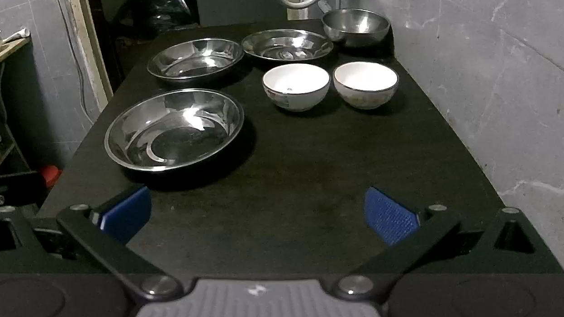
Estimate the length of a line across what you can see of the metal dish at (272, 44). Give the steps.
True size ~ 15.9 cm
Opposite edges: (242, 45), (332, 45)
Size in pixels = 332 - 242 = 90 px
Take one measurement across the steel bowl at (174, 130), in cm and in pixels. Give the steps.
True size ~ 16.4 cm
Opposite edges: (106, 149), (243, 111)
Size in pixels = sqrt((243 - 106)**2 + (149 - 111)**2) = 142 px
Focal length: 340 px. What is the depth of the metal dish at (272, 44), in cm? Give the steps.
Depth = focal length * true size / size in pixels = 340 * 15.9 / 90 = 60.1 cm
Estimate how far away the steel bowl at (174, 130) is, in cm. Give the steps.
Depth = focal length * true size / size in pixels = 340 * 16.4 / 142 = 39.3 cm
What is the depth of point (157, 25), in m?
1.86
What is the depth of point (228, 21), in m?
1.40
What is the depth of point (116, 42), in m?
1.90
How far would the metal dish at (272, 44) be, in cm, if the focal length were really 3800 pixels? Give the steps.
Depth = focal length * true size / size in pixels = 3800 * 15.9 / 90 = 671.3 cm
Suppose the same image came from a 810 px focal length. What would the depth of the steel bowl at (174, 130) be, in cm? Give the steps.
Depth = focal length * true size / size in pixels = 810 * 16.4 / 142 = 93.5 cm
